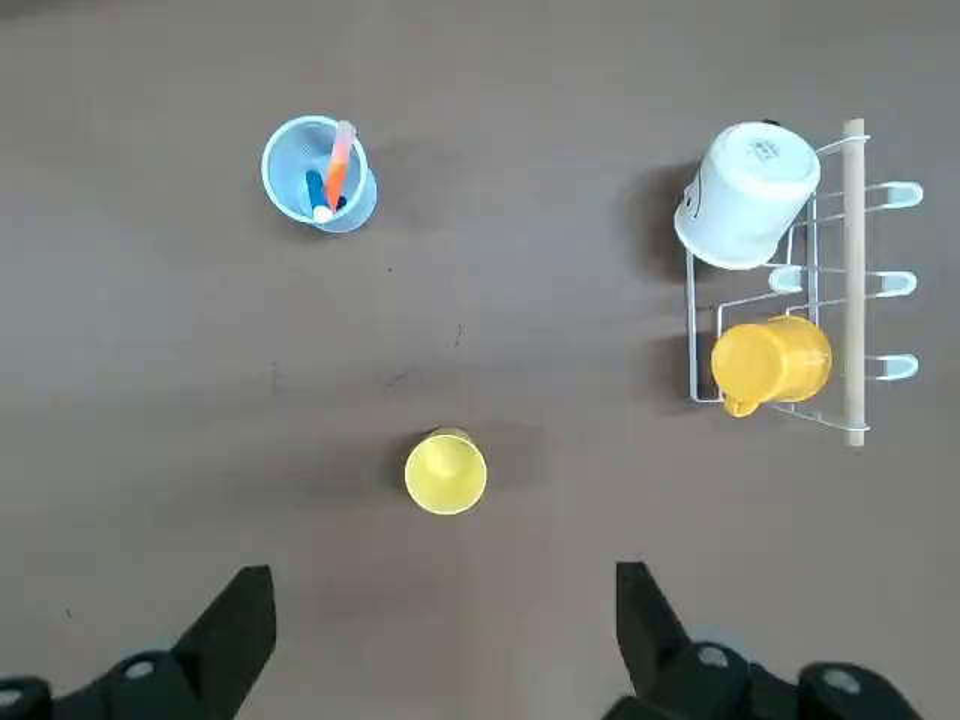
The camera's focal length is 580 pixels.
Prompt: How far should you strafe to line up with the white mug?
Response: Right: 22.0cm.

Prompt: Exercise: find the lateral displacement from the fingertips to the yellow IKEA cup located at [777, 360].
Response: Right: 24.1cm.

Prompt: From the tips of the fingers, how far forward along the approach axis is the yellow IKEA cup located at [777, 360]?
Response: About 30.6cm.

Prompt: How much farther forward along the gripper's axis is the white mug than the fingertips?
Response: About 31.1cm.

